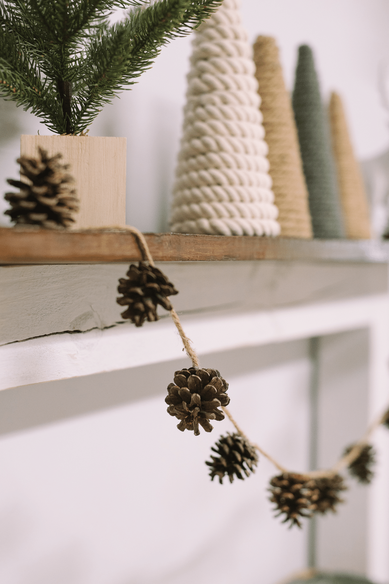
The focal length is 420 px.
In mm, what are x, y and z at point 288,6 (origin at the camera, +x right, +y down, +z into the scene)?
(177, -538, 789)

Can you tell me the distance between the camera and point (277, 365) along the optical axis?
84 centimetres

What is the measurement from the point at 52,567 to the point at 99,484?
0.11 m

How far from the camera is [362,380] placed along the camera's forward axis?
86 centimetres

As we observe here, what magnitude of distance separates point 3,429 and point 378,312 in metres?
0.73

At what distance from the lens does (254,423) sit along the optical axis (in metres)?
0.79

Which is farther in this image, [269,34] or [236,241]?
[269,34]

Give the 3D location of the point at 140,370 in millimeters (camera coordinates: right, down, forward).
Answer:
(-79, 113, 608)

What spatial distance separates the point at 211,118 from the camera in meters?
0.46

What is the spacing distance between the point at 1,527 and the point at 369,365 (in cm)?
70

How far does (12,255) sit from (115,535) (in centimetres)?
49

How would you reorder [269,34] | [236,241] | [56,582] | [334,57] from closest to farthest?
1. [236,241]
2. [56,582]
3. [269,34]
4. [334,57]

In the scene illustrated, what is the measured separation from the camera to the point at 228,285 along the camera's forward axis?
1.95ft

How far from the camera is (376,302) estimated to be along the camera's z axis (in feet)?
2.84

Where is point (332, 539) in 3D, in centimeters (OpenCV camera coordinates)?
(30, 53, 90)

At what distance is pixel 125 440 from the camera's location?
1.97 ft

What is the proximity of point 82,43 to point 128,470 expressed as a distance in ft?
1.75

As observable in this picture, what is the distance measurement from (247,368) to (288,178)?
0.36 m

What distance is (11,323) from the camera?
395mm

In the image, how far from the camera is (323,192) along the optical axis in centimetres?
64

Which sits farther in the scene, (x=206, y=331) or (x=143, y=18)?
(x=206, y=331)

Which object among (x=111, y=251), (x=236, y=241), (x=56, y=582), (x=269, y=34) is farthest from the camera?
(x=269, y=34)

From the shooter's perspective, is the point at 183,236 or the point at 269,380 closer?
the point at 183,236
